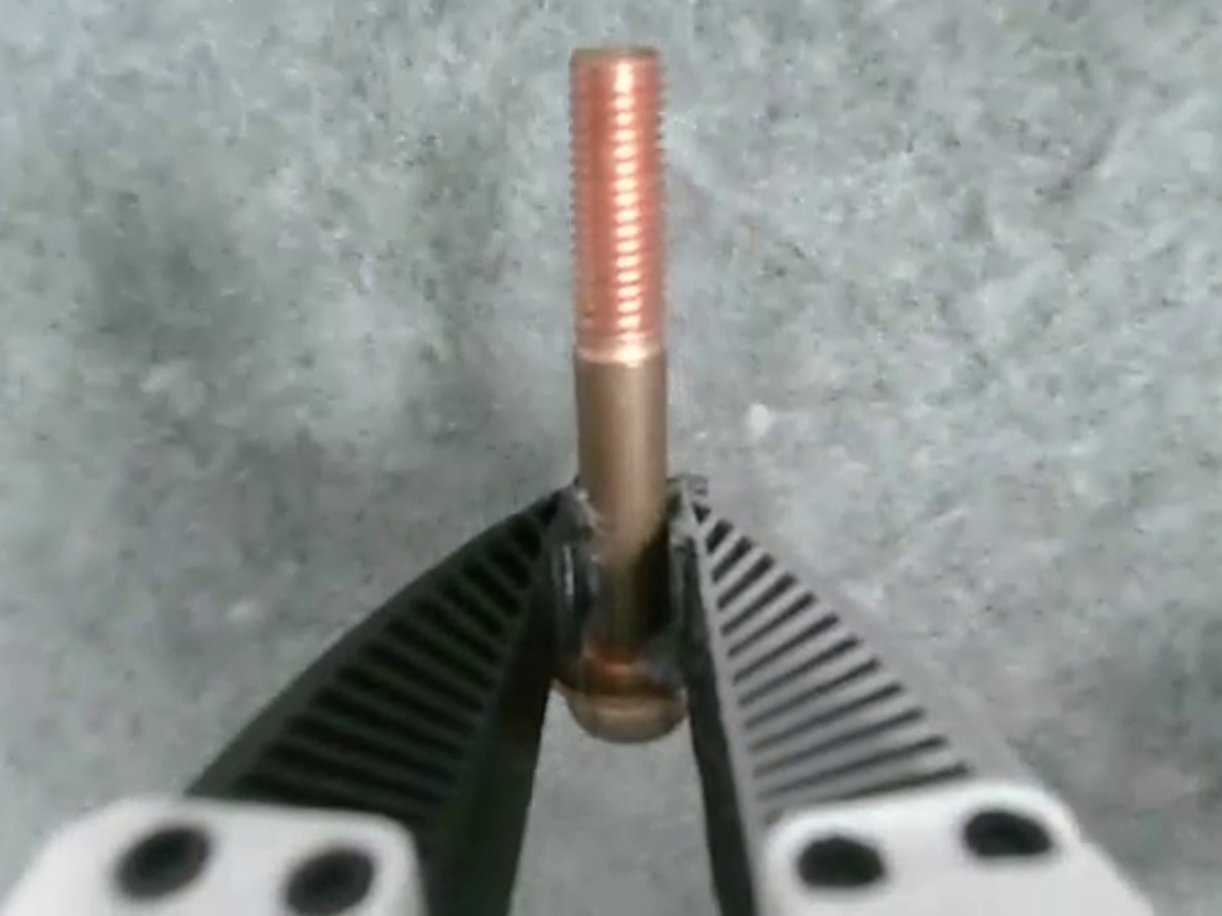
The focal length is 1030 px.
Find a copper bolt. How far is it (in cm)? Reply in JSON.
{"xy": [613, 81], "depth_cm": 10.2}
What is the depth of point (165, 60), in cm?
17.0
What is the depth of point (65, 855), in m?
0.072
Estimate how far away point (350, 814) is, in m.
0.080
